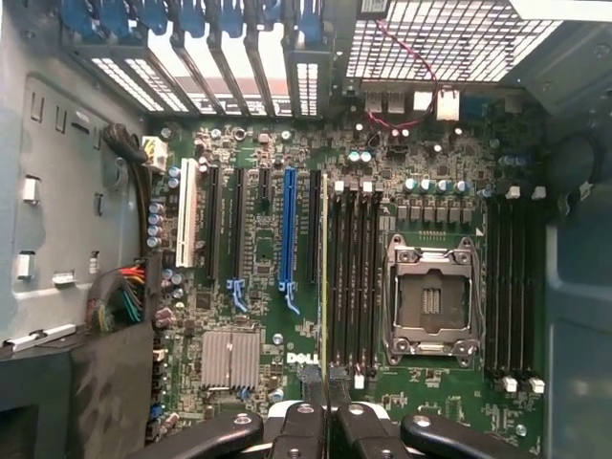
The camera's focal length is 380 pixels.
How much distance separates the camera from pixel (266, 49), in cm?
20.6 centimeters

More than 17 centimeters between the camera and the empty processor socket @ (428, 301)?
yes

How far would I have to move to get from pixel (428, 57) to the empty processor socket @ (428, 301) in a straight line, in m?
0.179 meters

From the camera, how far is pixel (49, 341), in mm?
200 millimeters

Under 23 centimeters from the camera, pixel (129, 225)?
no

